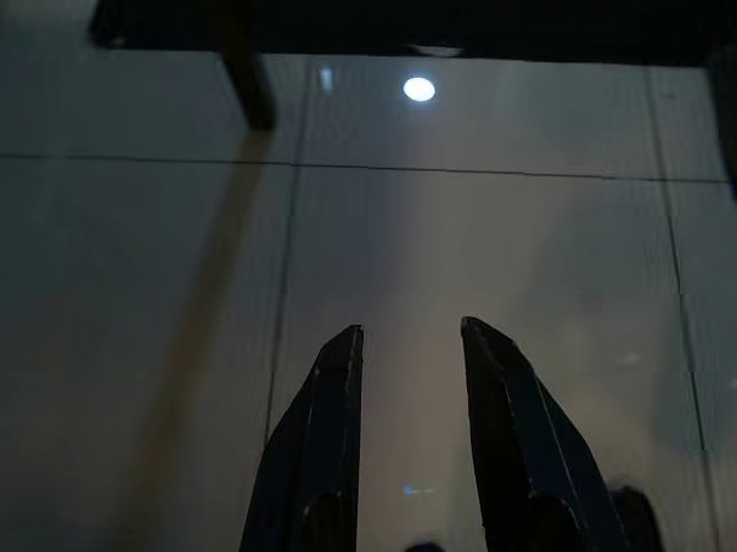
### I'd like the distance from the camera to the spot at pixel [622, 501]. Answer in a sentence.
The spot at pixel [622, 501] has a depth from the camera of 60.8 cm.

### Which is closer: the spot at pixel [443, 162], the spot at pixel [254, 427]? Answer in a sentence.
Of the spot at pixel [443, 162] and the spot at pixel [254, 427], the lower depth value goes to the spot at pixel [254, 427].

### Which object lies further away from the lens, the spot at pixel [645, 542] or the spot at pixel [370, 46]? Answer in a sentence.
Of the spot at pixel [645, 542] and the spot at pixel [370, 46], the one farther from the camera is the spot at pixel [370, 46].

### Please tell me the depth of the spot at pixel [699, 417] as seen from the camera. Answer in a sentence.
The range from the camera to the spot at pixel [699, 417] is 65.1 cm.

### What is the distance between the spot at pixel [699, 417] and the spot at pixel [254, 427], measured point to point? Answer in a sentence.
The distance of the spot at pixel [699, 417] from the spot at pixel [254, 427] is about 59.6 cm.

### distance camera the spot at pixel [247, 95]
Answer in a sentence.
Measured from the camera, the spot at pixel [247, 95] is 73.0 cm away.

